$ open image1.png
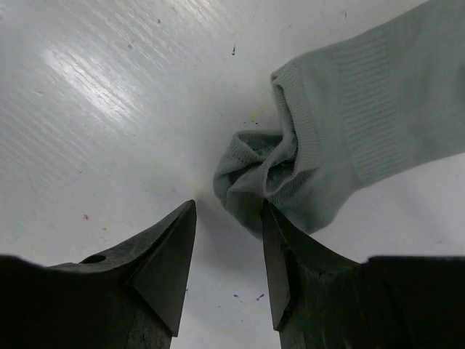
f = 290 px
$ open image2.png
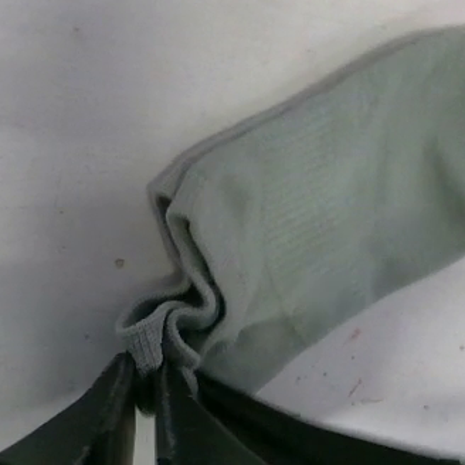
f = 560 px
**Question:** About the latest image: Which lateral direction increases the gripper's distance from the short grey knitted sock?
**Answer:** left

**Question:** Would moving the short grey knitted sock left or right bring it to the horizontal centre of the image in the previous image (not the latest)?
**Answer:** left

